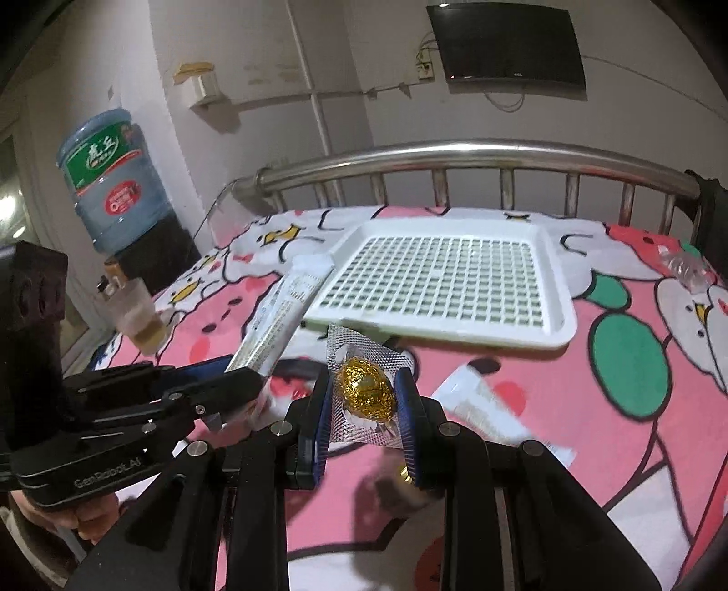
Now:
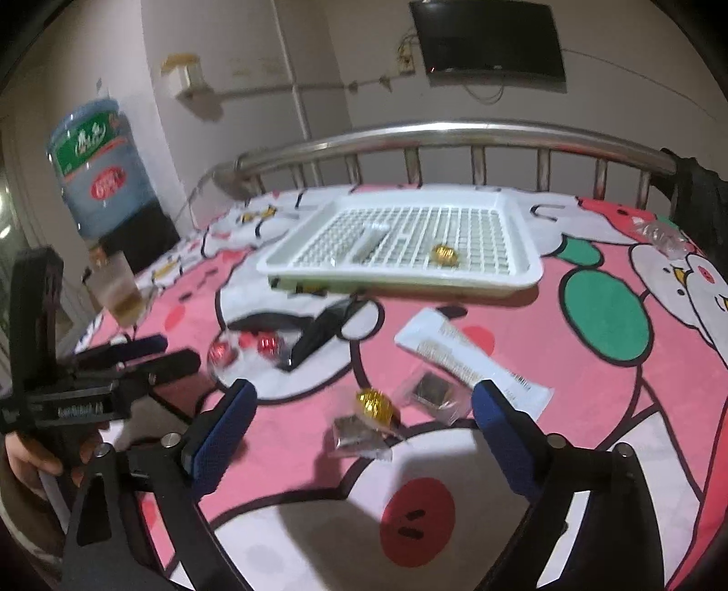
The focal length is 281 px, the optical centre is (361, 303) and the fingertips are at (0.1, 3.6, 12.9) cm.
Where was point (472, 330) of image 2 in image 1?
[504, 387]
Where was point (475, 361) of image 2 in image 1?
[509, 427]
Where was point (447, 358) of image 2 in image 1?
[483, 423]
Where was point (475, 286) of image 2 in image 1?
[513, 344]
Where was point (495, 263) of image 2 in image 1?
[528, 310]
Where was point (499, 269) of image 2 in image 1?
[532, 318]
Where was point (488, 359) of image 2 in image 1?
[519, 422]
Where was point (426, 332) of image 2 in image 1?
[463, 393]
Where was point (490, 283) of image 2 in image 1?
[528, 343]
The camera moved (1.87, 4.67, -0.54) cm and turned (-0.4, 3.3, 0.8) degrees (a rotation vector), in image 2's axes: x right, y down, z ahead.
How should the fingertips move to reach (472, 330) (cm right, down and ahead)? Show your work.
In image 1: (504, 387)
Lens distortion: too large to triangulate
Estimated depth ≈ 22.8 cm
Right of the camera ≈ 9.5 cm
Down from the camera ≈ 2.3 cm
Offset = (right, down, depth) - fingertips = (9.5, 2.3, 22.8) - (0.1, 3.6, 12.9) = (9.4, -1.3, 9.9) cm
If I closed now, would that point be between the fingertips? no
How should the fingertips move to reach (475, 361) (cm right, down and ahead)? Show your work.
In image 1: (509, 427)
Lens distortion: too large to triangulate
Estimated depth ≈ 18.0 cm
Right of the camera ≈ 7.9 cm
Down from the camera ≈ 4.0 cm
Offset = (right, down, depth) - fingertips = (7.9, 4.0, 18.0) - (0.1, 3.6, 12.9) = (7.8, 0.4, 5.1) cm
If I closed now, would that point be between the fingertips? no
